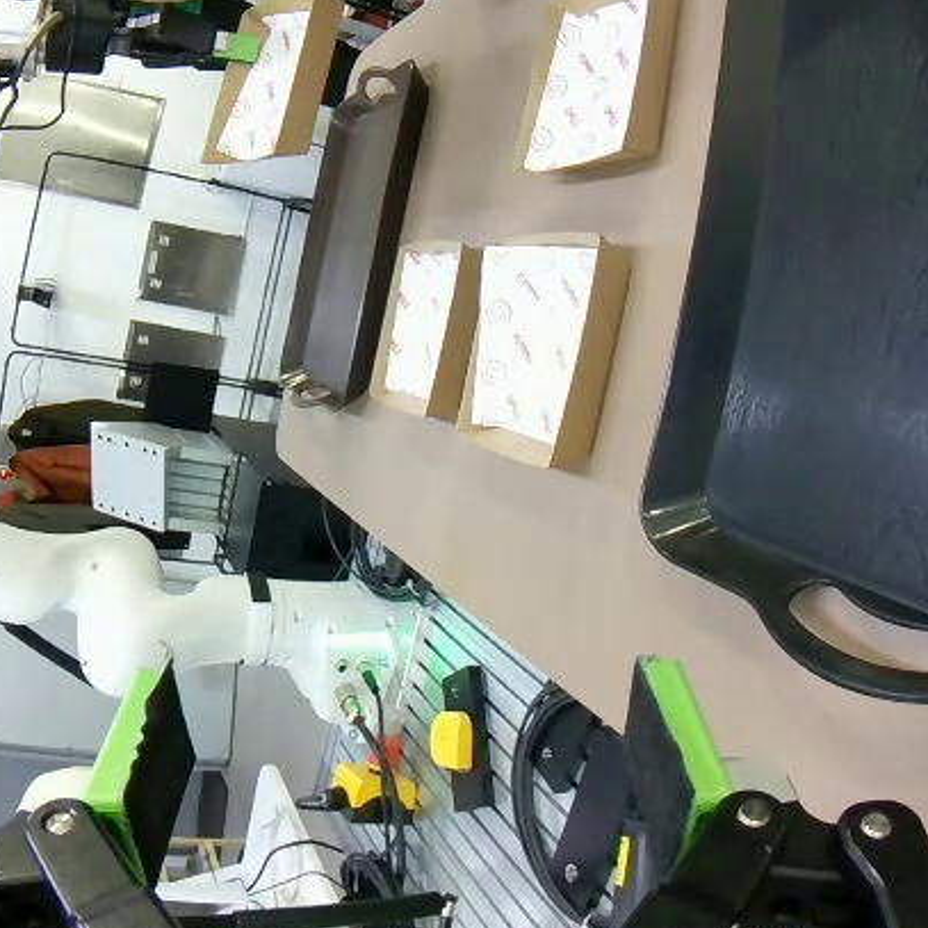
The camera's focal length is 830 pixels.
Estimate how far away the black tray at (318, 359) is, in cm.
99.5
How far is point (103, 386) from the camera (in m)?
4.223
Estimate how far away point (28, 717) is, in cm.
420.5
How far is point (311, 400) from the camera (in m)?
0.968
